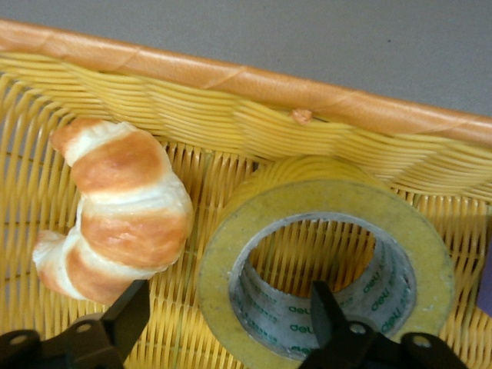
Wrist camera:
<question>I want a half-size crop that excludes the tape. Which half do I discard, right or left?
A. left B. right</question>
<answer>B.</answer>
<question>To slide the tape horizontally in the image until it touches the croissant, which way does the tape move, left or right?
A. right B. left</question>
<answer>B.</answer>
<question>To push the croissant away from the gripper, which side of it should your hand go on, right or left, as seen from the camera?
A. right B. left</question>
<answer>A.</answer>
